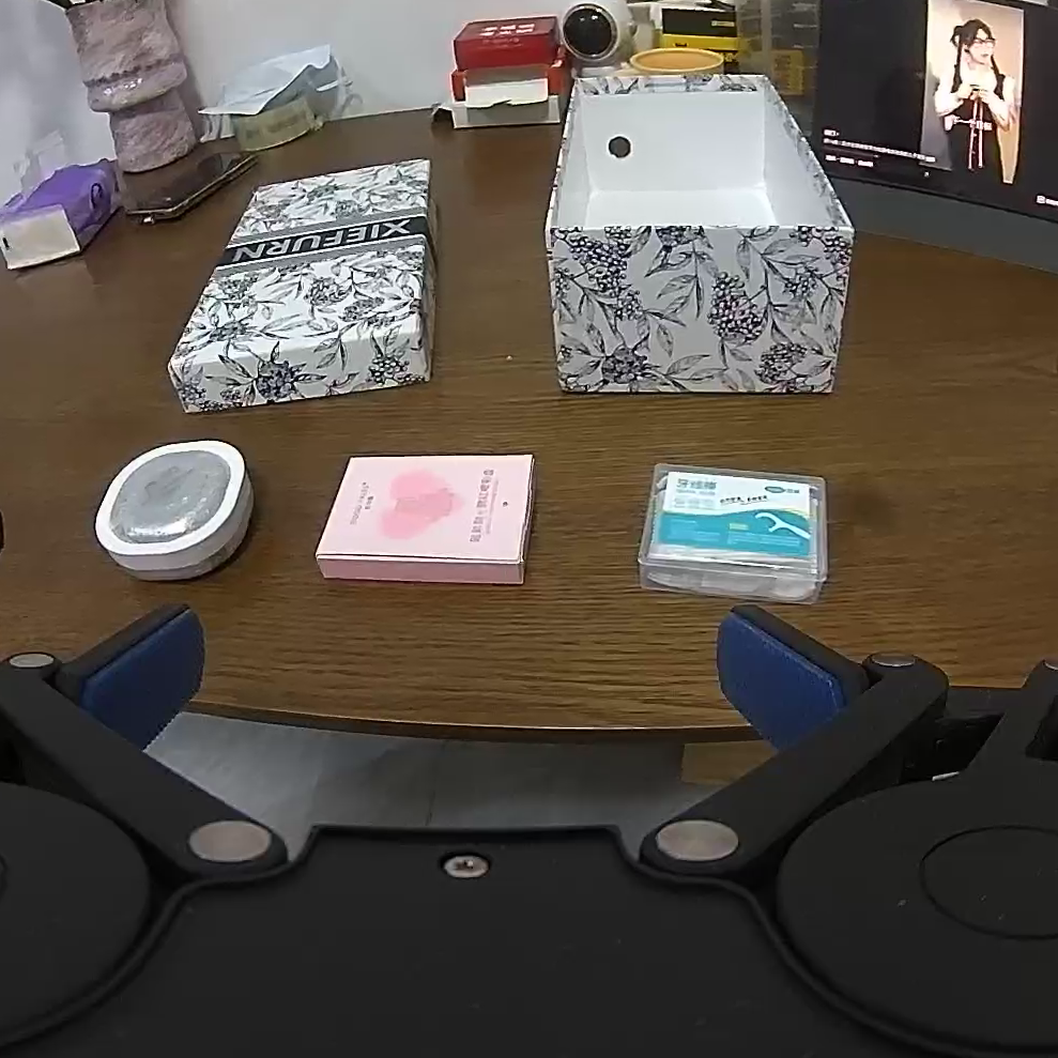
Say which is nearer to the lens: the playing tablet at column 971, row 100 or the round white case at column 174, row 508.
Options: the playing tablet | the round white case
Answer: the round white case
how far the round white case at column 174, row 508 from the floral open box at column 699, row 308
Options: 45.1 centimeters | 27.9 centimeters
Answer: 27.9 centimeters
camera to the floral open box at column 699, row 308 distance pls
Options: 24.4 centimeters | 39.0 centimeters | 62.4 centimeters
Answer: 39.0 centimeters
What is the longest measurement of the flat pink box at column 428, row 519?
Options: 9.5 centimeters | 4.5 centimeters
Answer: 9.5 centimeters
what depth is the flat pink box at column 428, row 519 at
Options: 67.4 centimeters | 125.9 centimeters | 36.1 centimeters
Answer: 36.1 centimeters
